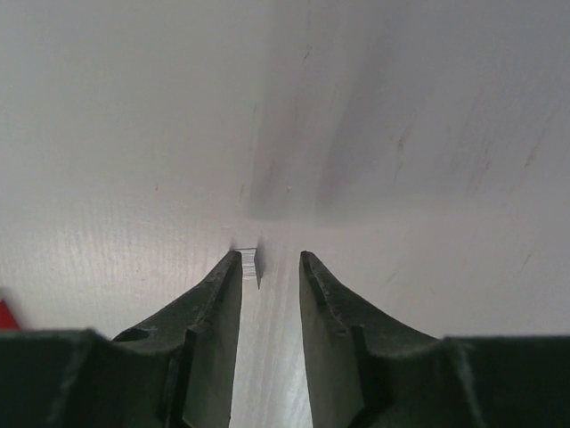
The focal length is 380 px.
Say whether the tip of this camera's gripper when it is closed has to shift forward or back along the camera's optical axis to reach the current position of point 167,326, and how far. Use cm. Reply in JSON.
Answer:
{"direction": "back", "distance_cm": 7.3}

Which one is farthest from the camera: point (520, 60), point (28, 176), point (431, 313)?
point (431, 313)

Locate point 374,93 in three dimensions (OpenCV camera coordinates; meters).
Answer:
(0.032, -0.043, 0.138)

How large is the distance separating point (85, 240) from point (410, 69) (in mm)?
152

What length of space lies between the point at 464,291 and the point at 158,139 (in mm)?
149

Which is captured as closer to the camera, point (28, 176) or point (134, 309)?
point (28, 176)

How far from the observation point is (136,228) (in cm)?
16.7

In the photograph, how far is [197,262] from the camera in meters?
0.174

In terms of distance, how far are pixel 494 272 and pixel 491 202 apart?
35mm

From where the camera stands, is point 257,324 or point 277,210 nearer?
point 277,210

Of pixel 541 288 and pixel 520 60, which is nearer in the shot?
pixel 520 60

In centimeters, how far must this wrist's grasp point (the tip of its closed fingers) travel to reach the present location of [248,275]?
2.9

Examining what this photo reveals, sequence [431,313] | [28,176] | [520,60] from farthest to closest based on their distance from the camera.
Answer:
[431,313] → [28,176] → [520,60]

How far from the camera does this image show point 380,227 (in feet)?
0.533

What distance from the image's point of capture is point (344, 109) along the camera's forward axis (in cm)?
14.1

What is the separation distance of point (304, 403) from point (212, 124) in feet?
0.529

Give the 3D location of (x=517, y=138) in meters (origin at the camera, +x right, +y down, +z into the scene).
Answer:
(0.087, -0.028, 0.144)

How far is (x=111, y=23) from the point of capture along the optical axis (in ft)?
0.427

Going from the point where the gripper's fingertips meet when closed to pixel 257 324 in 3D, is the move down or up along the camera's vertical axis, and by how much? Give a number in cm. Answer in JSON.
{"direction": "down", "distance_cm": 3.7}

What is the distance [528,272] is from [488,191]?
4.7 cm

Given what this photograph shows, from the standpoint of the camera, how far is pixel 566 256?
166 mm

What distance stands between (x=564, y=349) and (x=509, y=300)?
0.167 meters

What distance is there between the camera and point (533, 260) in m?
0.168

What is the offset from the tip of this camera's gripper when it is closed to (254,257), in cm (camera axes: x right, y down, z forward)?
(-0.8, 0.2, 2.1)

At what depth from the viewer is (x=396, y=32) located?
0.424 feet

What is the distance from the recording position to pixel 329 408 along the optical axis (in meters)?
0.075

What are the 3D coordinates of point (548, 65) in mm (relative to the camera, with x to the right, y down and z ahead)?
(90, -51, 133)
